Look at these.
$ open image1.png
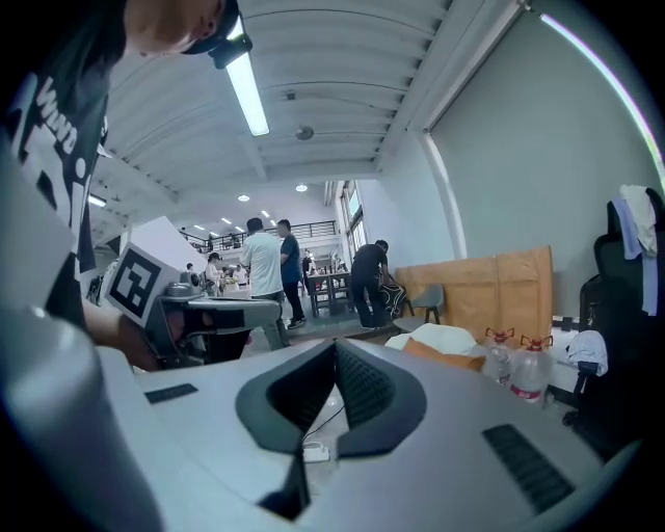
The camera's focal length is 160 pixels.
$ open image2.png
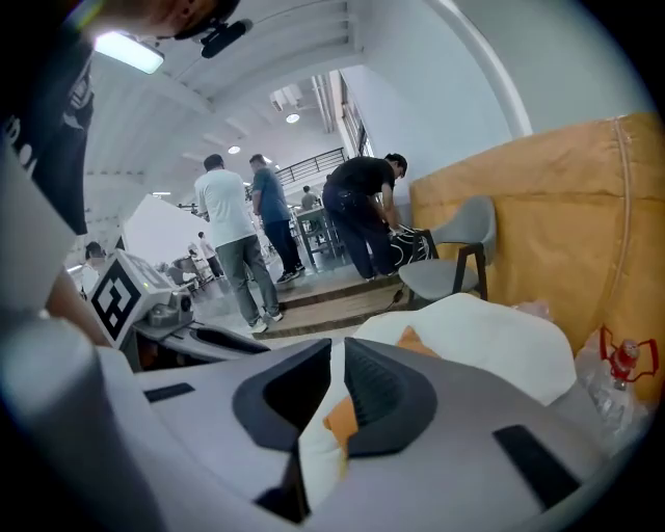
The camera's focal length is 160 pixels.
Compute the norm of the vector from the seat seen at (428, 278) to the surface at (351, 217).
0.76m
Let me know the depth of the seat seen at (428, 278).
0.72m
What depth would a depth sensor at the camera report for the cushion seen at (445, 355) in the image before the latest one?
0.72m
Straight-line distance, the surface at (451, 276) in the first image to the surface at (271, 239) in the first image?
1.86m
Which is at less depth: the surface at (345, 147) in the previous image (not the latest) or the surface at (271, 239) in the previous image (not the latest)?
the surface at (271, 239) in the previous image (not the latest)
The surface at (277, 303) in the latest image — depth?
1.54m
